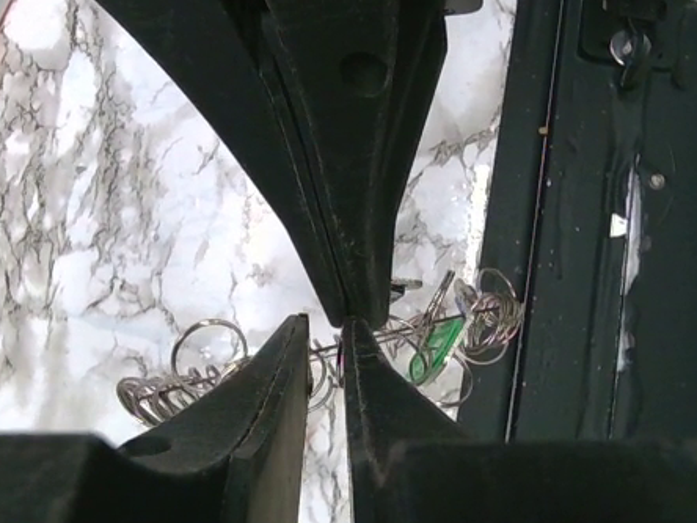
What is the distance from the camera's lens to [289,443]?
111 mm

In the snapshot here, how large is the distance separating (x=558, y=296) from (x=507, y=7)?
0.695 ft

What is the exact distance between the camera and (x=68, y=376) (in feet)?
1.276

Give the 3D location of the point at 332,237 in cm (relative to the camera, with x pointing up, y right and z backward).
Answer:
(0.5, -0.4, -13.6)

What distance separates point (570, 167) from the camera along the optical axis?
426 mm

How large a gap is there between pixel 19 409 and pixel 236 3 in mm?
373

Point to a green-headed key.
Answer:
[437, 343]

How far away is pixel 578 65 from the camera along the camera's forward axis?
43.8 centimetres

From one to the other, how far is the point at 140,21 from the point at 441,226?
1.100ft

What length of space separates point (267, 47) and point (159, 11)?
1.8 centimetres

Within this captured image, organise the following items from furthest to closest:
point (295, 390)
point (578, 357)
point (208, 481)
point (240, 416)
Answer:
point (578, 357) > point (295, 390) > point (240, 416) > point (208, 481)

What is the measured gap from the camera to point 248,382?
0.328ft

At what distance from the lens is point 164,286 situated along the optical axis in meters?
0.400

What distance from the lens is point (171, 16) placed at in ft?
0.301

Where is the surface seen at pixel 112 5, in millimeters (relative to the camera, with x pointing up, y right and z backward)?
(38, -35, -90)

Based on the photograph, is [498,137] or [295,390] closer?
[295,390]

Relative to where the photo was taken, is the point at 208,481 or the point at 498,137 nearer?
the point at 208,481

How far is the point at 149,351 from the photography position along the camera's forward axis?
0.394 metres
